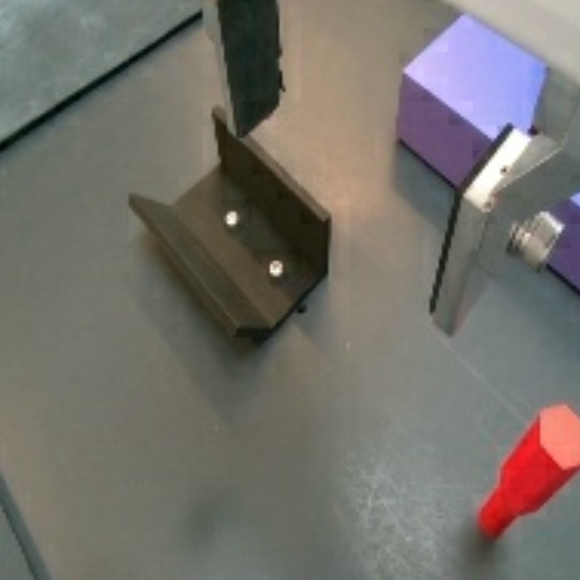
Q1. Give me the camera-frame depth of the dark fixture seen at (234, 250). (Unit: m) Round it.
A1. From the viewpoint of this photo, the dark fixture seen at (234, 250) is 0.36 meters away.

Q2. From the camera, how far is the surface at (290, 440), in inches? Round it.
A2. The z-distance from the camera to the surface at (290, 440) is 12 inches.

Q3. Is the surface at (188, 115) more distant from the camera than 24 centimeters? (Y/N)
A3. Y

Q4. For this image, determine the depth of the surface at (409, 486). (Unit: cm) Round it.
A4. In this image, the depth of the surface at (409, 486) is roughly 29 centimeters.

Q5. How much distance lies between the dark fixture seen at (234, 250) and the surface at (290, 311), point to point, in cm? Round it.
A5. The real-world distance between the dark fixture seen at (234, 250) and the surface at (290, 311) is approximately 6 centimeters.

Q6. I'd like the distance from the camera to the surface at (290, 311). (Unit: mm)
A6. Seen from the camera, the surface at (290, 311) lies at a depth of 340 millimeters.

